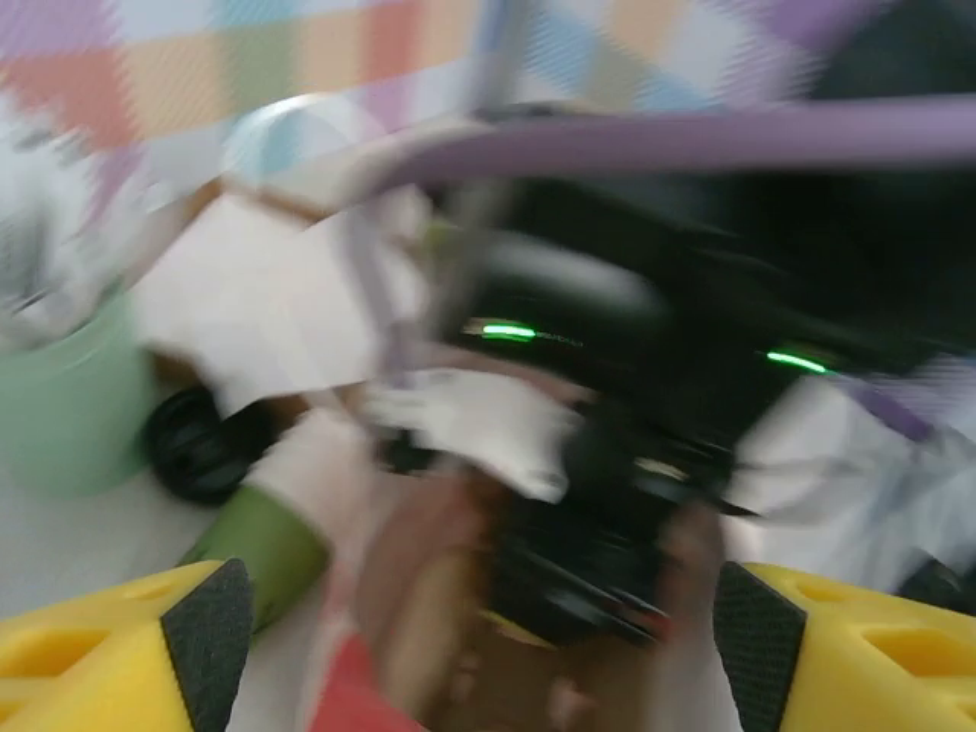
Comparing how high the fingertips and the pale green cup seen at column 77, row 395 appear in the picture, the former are lower.
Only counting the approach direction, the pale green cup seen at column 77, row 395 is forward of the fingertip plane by 24 cm.
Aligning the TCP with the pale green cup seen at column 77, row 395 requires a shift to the left.
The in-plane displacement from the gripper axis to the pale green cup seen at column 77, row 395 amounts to 24 cm left and 9 cm down.
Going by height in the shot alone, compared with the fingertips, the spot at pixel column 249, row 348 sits higher.
